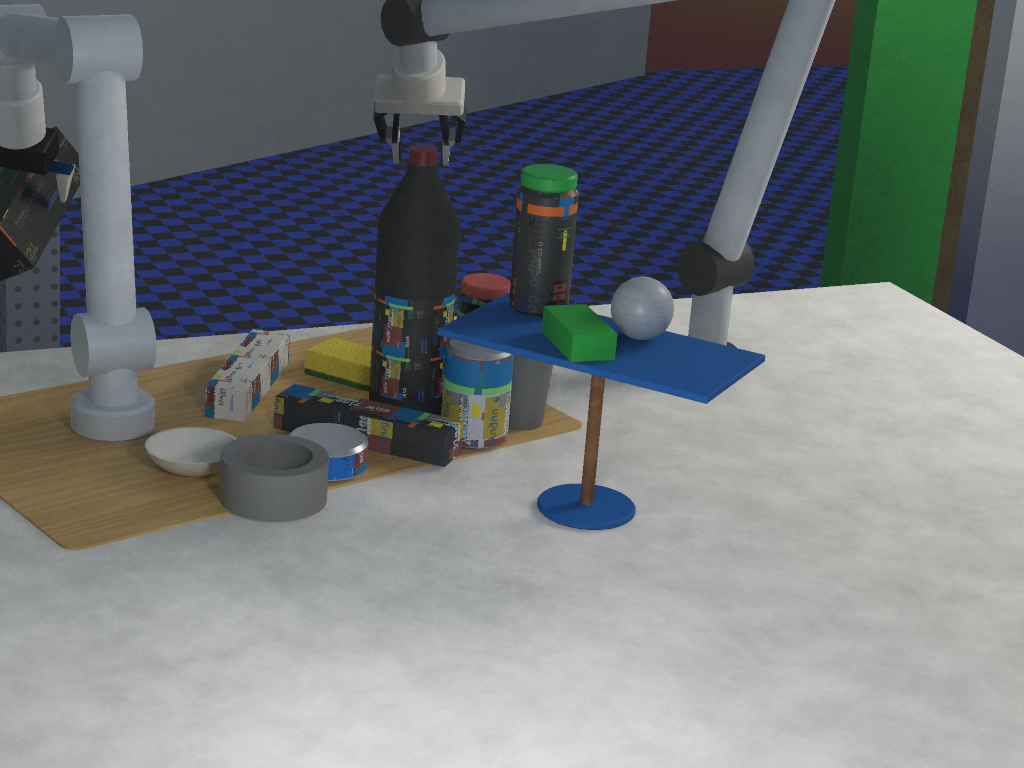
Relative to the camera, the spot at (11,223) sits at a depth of 2.43 m.
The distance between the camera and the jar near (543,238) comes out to 2.12 m.
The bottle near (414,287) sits 2.25 m from the camera.
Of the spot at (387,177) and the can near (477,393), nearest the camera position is the can near (477,393).
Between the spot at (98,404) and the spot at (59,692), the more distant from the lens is the spot at (98,404).
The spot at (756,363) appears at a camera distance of 2.08 m.
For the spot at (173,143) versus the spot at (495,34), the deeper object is the spot at (495,34).
